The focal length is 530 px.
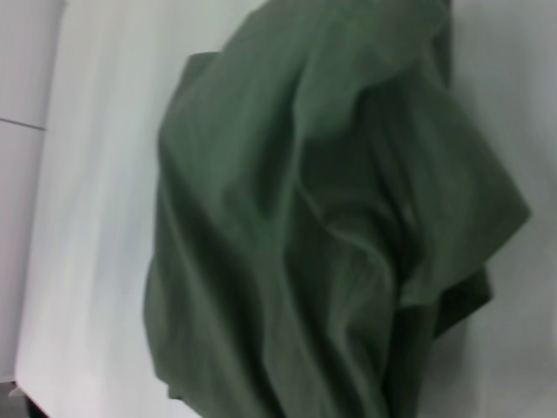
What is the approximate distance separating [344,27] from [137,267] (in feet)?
1.17

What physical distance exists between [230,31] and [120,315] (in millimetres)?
281

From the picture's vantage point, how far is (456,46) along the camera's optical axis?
253mm

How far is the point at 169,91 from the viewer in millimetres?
501

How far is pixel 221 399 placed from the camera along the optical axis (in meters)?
0.32

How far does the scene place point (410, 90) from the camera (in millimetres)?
200

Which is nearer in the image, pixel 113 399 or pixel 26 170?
pixel 113 399

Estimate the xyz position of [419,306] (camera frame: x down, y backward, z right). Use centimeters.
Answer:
(4.0, -22.3, 5.7)

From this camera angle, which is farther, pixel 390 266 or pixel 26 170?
pixel 26 170

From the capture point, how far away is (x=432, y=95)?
201 mm

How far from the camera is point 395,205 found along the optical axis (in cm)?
21.6

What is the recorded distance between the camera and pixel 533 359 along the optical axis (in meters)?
0.20

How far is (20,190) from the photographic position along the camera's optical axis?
0.86 meters

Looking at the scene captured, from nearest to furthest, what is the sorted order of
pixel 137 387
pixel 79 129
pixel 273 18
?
pixel 273 18 → pixel 137 387 → pixel 79 129

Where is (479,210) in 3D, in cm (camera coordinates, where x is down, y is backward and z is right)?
(-0.1, -19.7, 7.3)

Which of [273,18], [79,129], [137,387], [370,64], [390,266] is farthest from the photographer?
[79,129]

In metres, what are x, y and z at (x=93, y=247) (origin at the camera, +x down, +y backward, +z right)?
(0.040, -0.594, -0.213)

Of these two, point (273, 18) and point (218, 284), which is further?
point (218, 284)

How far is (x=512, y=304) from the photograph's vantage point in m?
0.21

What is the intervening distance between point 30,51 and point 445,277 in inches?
33.97

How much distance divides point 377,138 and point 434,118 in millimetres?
23

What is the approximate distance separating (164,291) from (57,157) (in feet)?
1.67

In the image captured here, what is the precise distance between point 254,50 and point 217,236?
0.383 feet
